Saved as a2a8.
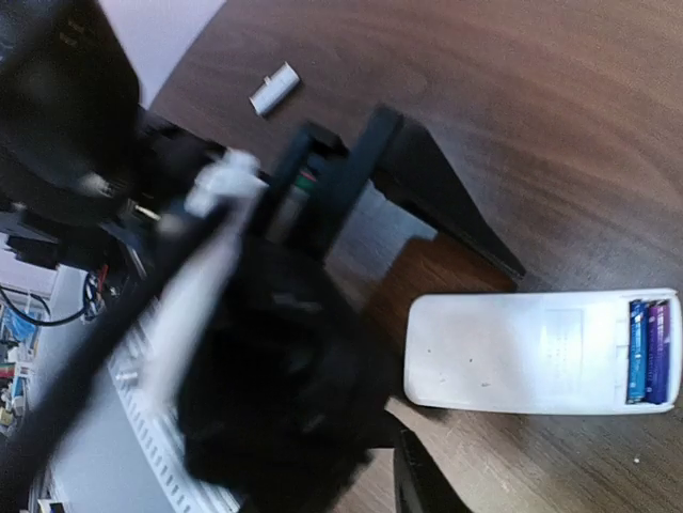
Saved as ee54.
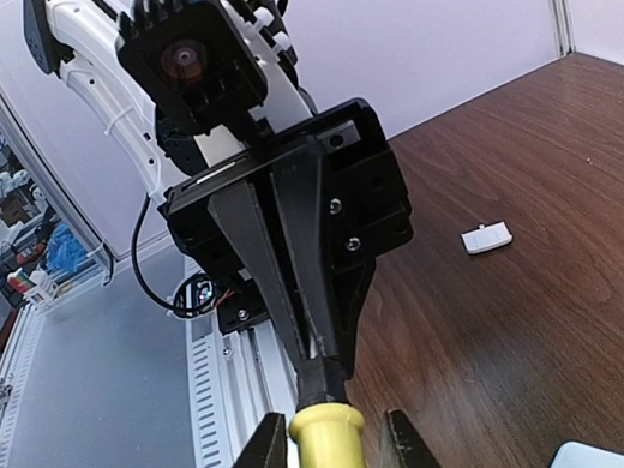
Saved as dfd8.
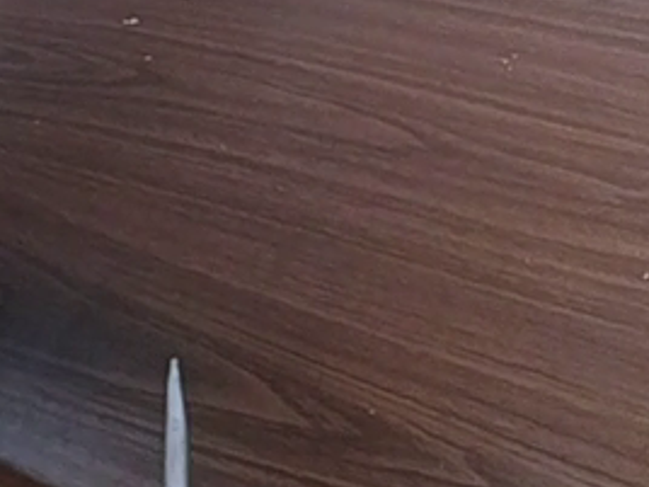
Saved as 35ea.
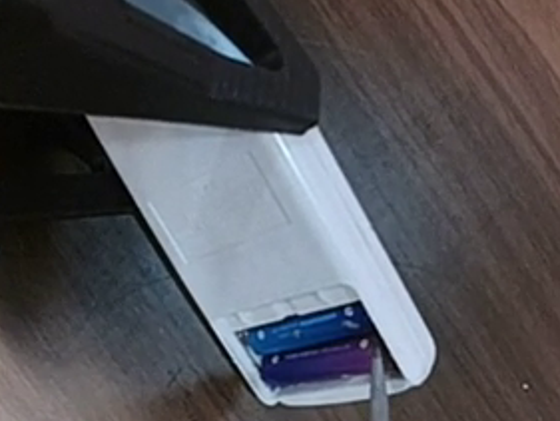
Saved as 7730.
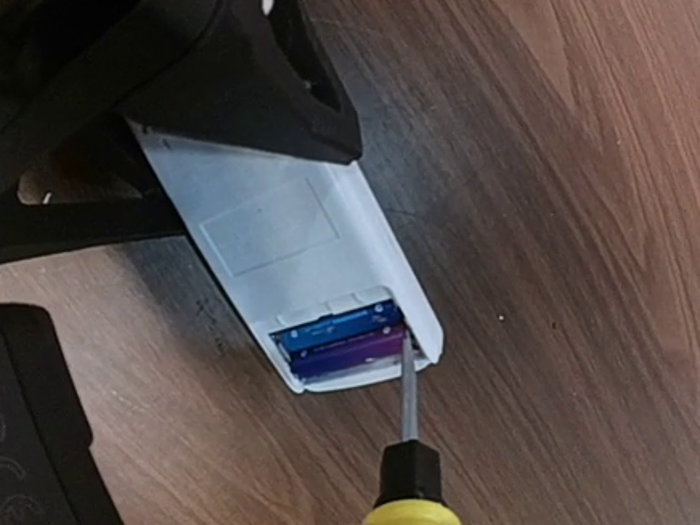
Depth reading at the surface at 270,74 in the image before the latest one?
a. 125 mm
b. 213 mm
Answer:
a
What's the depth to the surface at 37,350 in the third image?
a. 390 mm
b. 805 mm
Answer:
a
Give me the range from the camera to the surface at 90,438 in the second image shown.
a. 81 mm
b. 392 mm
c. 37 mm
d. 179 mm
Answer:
b
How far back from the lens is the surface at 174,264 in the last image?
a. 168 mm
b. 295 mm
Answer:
a
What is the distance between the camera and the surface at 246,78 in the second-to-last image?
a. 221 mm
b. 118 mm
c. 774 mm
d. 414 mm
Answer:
b
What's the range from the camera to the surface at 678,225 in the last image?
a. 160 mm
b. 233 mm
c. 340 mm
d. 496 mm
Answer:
b
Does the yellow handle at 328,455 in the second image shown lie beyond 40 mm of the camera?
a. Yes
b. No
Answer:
a
